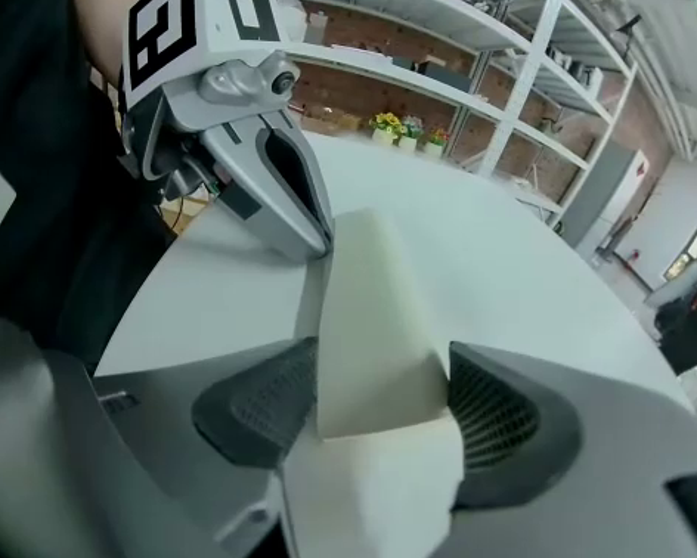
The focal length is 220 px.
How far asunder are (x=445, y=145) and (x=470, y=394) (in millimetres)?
1976

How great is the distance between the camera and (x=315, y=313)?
14.9 centimetres

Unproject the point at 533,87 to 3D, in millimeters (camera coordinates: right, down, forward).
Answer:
(1549, -1570, 1058)

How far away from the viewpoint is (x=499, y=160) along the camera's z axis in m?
1.638

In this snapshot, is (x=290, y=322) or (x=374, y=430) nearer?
(x=374, y=430)

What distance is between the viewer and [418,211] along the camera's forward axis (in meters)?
0.294

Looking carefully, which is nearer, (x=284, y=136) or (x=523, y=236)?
(x=284, y=136)

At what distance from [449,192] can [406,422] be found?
40.9 cm

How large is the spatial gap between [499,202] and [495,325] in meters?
0.384

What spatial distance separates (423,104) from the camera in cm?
131.6

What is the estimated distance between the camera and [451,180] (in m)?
0.443

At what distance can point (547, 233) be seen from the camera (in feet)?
1.156

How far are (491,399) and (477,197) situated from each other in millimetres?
460

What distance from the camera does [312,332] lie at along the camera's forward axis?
13.9 centimetres

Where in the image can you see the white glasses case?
[371, 307]

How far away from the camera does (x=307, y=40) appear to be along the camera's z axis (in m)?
0.668

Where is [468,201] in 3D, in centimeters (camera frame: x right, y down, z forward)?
(22.9, -14.4, 37.0)

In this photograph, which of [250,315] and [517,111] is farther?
[517,111]
